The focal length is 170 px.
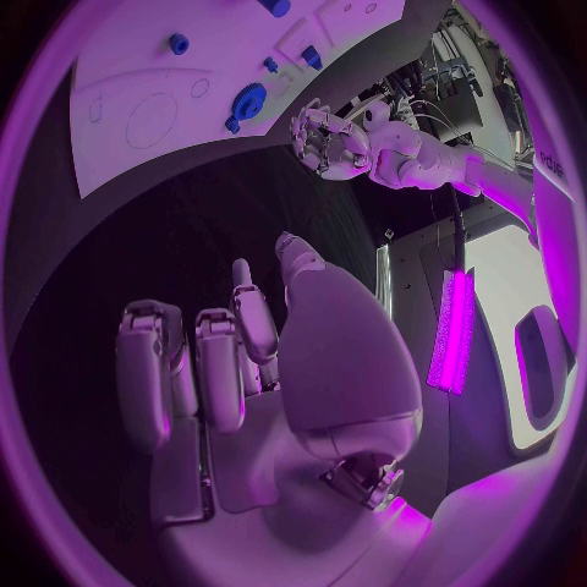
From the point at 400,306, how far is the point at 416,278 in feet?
1.363

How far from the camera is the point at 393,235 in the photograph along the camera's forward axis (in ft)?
8.076

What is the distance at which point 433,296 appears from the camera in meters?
1.478

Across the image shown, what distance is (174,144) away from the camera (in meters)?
0.175

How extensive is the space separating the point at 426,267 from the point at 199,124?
2518 mm

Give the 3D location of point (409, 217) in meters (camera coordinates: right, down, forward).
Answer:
(1.971, -1.001, 2.170)

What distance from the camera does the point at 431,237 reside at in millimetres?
1896

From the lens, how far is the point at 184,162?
243mm

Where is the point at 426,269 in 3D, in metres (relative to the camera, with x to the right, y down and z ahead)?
(1.819, -0.252, 1.728)

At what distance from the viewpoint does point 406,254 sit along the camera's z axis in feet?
6.971

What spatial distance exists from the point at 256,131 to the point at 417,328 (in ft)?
6.423

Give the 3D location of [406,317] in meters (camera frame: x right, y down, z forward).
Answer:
(1.370, 0.222, 1.623)

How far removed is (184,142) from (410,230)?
3.106m

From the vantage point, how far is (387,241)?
2566 mm

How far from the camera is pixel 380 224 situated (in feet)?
8.119

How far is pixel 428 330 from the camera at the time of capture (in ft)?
4.420

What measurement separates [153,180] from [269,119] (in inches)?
10.85
